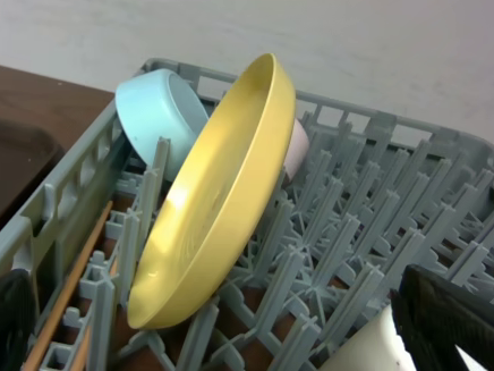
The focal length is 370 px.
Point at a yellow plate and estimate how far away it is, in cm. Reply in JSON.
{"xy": [197, 263], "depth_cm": 15.6}
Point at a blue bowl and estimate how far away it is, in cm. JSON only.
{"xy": [160, 109], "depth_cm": 32.2}
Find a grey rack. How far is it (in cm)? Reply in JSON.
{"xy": [391, 202], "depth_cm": 35.3}
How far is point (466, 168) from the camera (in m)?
0.505
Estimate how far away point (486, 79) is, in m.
0.550
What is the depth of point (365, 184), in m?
0.447
